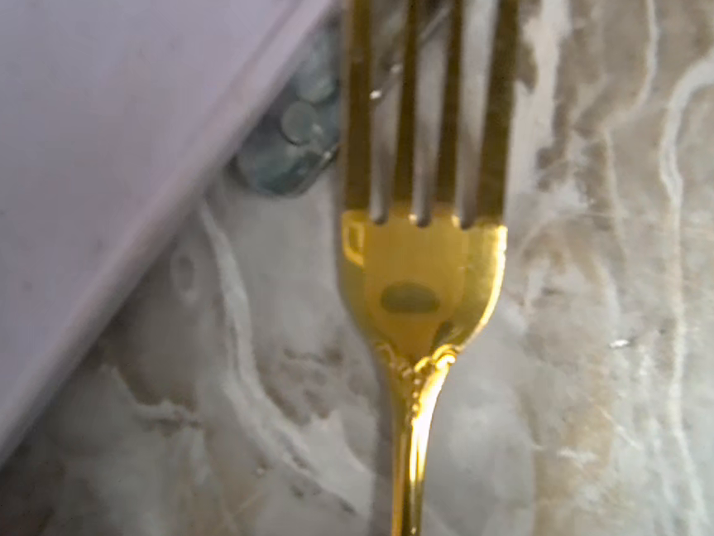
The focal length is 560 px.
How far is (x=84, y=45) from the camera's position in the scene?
0.308ft

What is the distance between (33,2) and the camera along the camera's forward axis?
9.5cm

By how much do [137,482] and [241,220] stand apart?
4.5 cm

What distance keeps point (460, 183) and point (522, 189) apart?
0.035ft

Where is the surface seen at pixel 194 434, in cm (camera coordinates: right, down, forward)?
(-2.7, 2.7, 9.7)

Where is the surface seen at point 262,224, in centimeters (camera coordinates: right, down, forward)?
(-1.5, -0.7, 9.4)

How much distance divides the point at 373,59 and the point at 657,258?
56mm

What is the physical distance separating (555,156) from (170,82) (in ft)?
0.21

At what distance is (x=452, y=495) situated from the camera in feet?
0.30

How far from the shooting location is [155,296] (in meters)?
0.10

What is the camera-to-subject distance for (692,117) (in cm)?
8.7

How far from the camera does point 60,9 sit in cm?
9.4

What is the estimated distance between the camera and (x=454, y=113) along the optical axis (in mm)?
90

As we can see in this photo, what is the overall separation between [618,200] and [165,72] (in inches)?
3.00

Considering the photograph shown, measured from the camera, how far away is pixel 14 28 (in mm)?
95

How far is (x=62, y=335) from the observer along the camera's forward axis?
0.10 metres

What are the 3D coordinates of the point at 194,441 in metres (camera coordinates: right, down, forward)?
(-0.027, 0.028, 0.097)
